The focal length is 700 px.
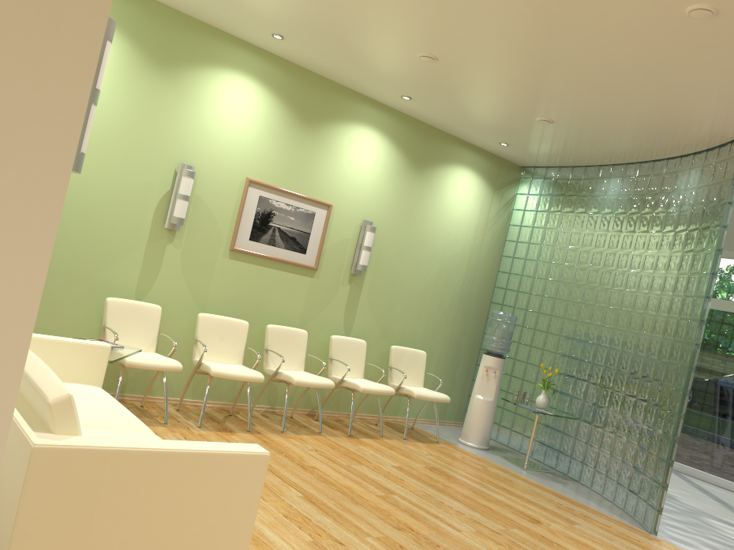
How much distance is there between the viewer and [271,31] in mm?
5936

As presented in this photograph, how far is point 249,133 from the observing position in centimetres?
649

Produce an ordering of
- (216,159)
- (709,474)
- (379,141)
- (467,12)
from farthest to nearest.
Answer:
(709,474) → (379,141) → (216,159) → (467,12)

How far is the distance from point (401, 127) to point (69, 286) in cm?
374

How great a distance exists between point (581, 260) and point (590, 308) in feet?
1.94

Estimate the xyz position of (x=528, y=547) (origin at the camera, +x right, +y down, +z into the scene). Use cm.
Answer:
(108, 182, 464)

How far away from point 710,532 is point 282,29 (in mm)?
5780

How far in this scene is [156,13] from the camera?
585cm

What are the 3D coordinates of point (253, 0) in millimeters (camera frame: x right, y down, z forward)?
(-853, -2069, 5305)

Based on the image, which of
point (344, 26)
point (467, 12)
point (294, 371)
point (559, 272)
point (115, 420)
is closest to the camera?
point (115, 420)

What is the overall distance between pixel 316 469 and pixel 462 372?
12.0 feet

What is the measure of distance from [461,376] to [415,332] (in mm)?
1005

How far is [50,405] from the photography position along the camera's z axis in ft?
7.57

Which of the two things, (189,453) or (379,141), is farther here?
(379,141)

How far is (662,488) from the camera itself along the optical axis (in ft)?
18.7

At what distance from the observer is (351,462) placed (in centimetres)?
579

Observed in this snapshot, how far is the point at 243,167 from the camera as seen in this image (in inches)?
256

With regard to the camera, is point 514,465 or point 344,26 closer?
point 344,26

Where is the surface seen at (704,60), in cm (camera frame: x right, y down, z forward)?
(216, -137, 446)

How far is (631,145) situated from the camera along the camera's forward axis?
6.73 metres

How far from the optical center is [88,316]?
19.1 feet

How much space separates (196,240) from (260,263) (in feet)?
2.24

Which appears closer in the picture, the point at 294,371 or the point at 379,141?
the point at 294,371
